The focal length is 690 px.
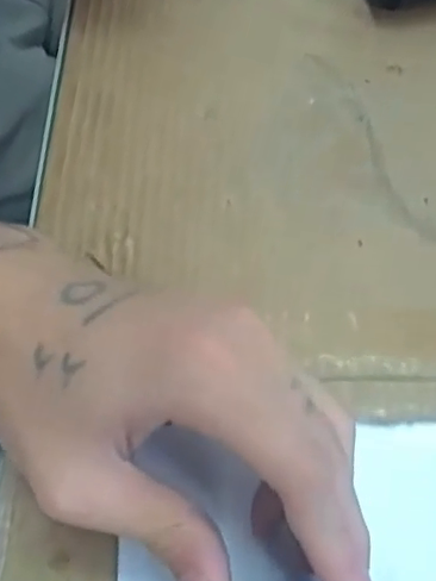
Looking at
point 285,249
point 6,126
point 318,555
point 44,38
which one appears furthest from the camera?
point 44,38

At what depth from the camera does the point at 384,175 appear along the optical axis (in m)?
0.305

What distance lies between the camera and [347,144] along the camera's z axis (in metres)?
0.315

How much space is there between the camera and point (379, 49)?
346 millimetres

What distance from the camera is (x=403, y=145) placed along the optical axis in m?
0.311

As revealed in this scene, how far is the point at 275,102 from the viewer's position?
1.059 ft

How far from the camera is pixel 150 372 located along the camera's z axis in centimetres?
19.4

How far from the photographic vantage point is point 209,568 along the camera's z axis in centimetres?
20.4

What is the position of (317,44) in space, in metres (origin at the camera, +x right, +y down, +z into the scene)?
(0.051, -0.126, 0.345)

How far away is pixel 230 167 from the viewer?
1.007 feet

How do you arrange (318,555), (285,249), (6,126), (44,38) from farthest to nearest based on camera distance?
(44,38), (6,126), (285,249), (318,555)

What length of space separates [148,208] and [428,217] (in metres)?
0.123

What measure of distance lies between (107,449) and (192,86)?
0.193 m

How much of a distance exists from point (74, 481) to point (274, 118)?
18.9 centimetres

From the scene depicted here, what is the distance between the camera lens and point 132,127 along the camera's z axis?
0.318m

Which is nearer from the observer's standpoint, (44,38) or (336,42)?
(336,42)

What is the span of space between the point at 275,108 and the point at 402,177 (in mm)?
68

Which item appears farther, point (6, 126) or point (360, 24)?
point (6, 126)

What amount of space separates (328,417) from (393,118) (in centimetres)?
16.8

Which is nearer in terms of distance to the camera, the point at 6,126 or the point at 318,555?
the point at 318,555

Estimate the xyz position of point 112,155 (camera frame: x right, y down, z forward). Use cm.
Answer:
(-4.7, -6.1, 31.1)

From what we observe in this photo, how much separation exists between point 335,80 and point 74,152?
0.131 meters

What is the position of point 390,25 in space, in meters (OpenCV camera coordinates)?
(0.091, -0.140, 0.351)
